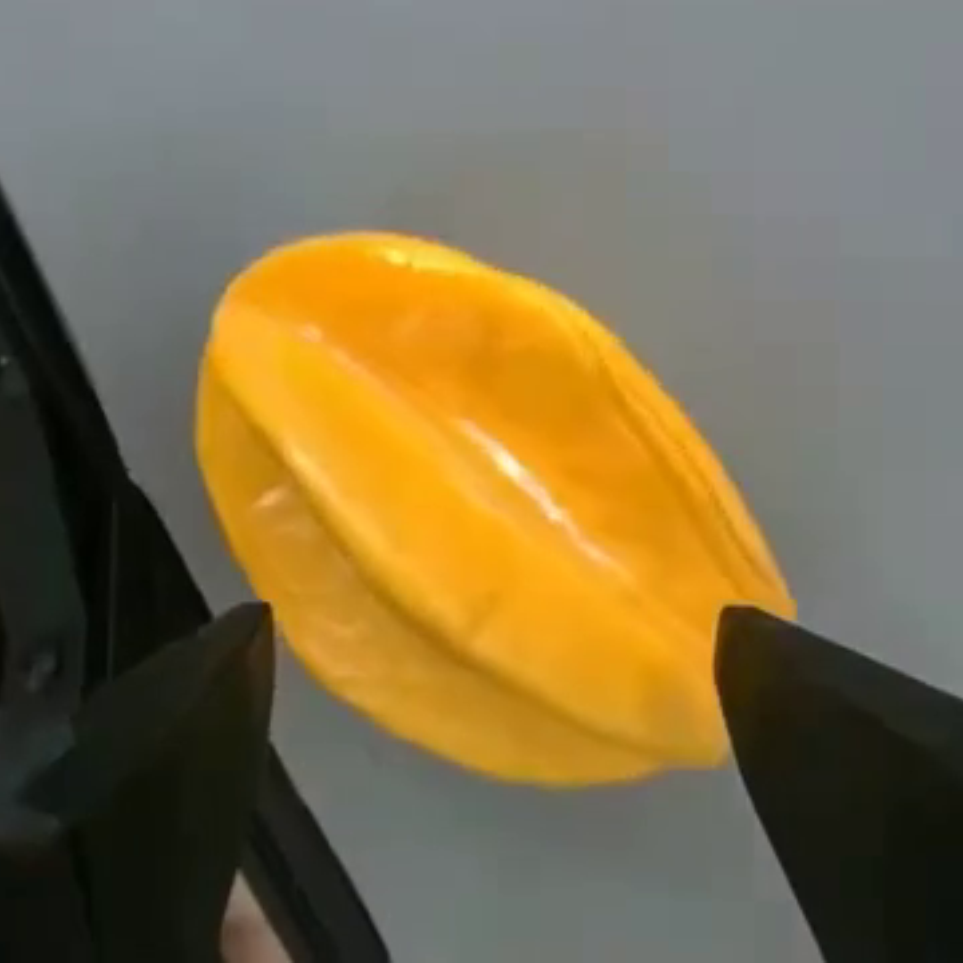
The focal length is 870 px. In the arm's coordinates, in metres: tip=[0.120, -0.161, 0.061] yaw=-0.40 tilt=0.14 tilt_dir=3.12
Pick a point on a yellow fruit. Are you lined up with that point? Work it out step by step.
Yellow fruit: at (477, 509)
Going straight down, the gripper lands at: (500, 630)
Offset right in the image ≈ -0.004 m
Offset up in the image ≈ 0.012 m
Image right, in the arm's axes = (cos(yaw), sin(yaw)) = (cos(-0.40), sin(-0.40)) = (0.921, -0.389)
Image up, in the arm's axes = (-sin(yaw), cos(yaw)) = (0.389, 0.921)
Move = offset right · image right + offset up · image up = -0.004 · (0.921, -0.389) + 0.012 · (0.389, 0.921) = (0.001, 0.013) m
Target = tip + move = (0.120, -0.161) + (0.001, 0.013) = (0.121, -0.148) m
Length of the move = √(0.001² + 0.013²) = 0.013 m
Lined up (within 0.02 m)? 0.013 < 0.02, so yes
